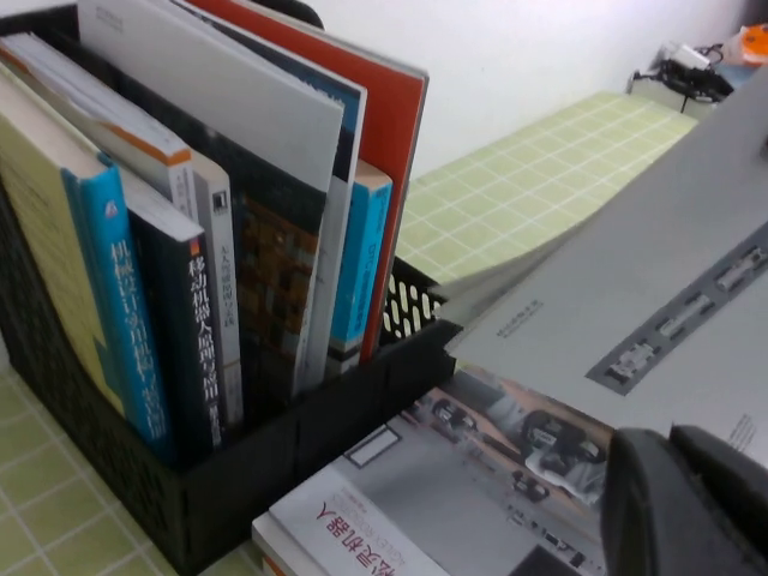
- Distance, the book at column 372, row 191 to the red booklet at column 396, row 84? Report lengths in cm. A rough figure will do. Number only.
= 6
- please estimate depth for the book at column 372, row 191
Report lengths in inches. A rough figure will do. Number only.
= 15
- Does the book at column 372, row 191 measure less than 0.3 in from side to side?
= no
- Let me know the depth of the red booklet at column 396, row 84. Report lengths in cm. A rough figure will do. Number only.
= 38
